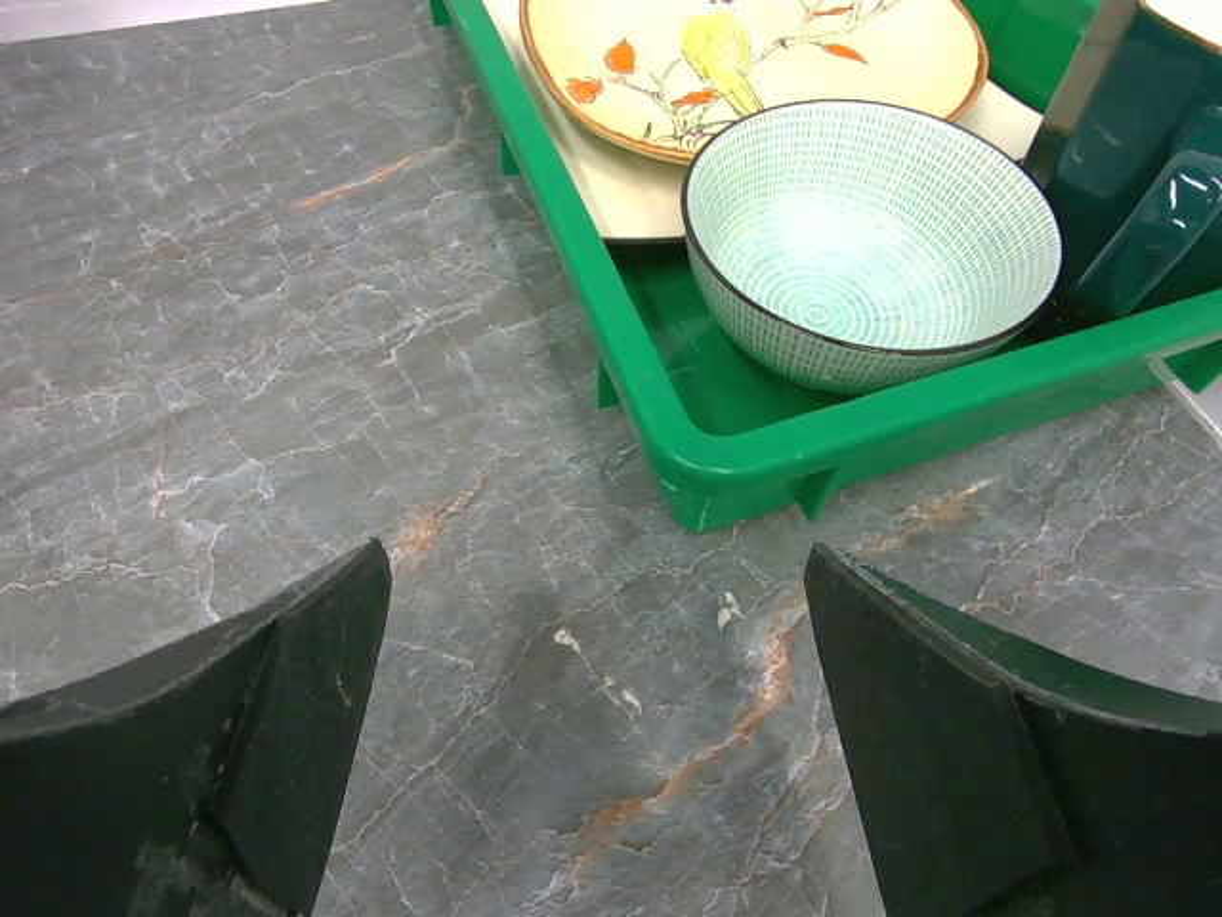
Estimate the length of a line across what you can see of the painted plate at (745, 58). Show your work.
Actual size ~ 17.9 cm
Edge pixels: (543, 81), (984, 81)
Size in the image = 984 - 543 = 441 px
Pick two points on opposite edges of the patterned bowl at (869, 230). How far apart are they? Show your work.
Actual size ~ 10.9 cm
Edge pixels: (700, 289), (1033, 183)
Size in the image = sqrt((1033 - 700)**2 + (289 - 183)**2) = 349 px
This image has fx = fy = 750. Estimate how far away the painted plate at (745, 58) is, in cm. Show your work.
Distance = focal length * actual size / size in the image = 750 * 17.9 / 441 = 30.4 cm
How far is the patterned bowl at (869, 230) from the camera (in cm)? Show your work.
Distance = focal length * actual size / size in the image = 750 * 10.9 / 349 = 23.4 cm
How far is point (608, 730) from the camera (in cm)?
20.0
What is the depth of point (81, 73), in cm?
35.8
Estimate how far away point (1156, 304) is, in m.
0.210
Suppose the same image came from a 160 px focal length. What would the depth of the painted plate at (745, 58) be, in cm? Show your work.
Distance = focal length * actual size / size in the image = 160 * 17.9 / 441 = 6.5 cm
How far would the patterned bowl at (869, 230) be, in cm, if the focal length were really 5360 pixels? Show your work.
Distance = focal length * actual size / size in the image = 5360 * 10.9 / 349 = 167.4 cm
